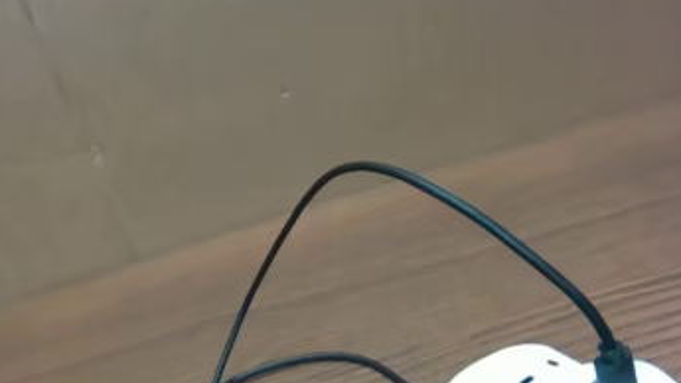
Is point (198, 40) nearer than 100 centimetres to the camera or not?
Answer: yes
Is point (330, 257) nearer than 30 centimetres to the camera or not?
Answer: no
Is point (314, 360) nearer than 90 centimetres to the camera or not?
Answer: yes
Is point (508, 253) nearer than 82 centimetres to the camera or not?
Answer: yes
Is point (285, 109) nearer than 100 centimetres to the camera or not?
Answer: yes
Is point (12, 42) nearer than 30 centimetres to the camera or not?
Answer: no
